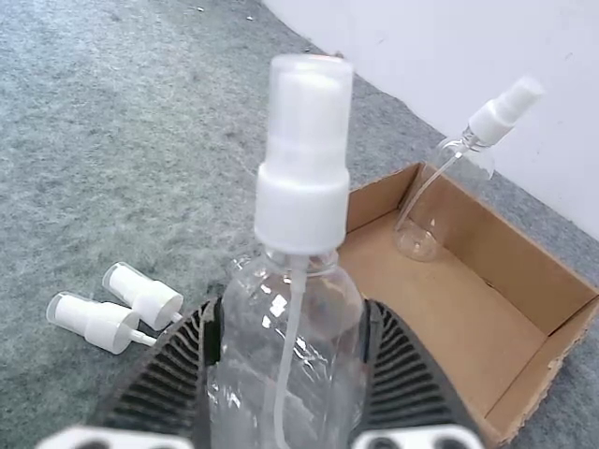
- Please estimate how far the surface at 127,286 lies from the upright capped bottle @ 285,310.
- around 17.1 centimeters
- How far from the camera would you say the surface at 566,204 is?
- around 47.9 centimeters
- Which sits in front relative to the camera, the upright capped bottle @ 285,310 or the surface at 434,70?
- the upright capped bottle @ 285,310
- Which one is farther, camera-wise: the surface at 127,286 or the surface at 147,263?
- the surface at 147,263
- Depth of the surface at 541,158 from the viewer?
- around 48.1 centimeters
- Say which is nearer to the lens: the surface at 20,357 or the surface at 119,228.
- the surface at 20,357
